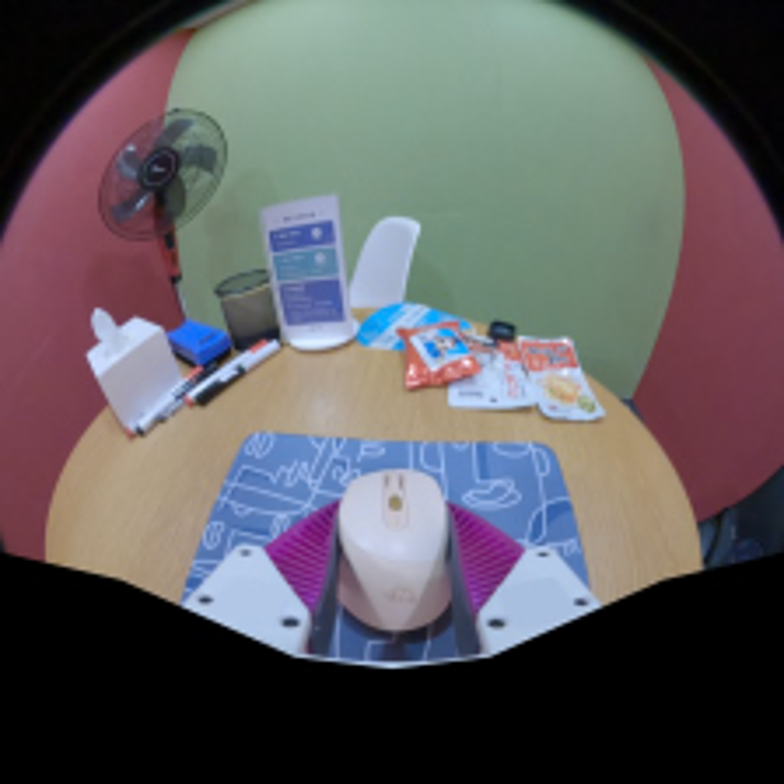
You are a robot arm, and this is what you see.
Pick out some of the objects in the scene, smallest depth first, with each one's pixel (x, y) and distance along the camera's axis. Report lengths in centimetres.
1. blue mouse pad: [274, 481]; 24.4 cm
2. white food pouch: [561, 390]; 32.8 cm
3. white sign stand: [302, 236]; 33.1 cm
4. white food pouch: [502, 383]; 33.8 cm
5. marker pen: [197, 376]; 34.8 cm
6. orange snack packet: [435, 355]; 35.0 cm
7. blue whiteboard eraser: [201, 344]; 36.5 cm
8. marker pen: [267, 348]; 39.5 cm
9. blue plastic packet: [379, 330]; 43.8 cm
10. white chair: [379, 278]; 80.6 cm

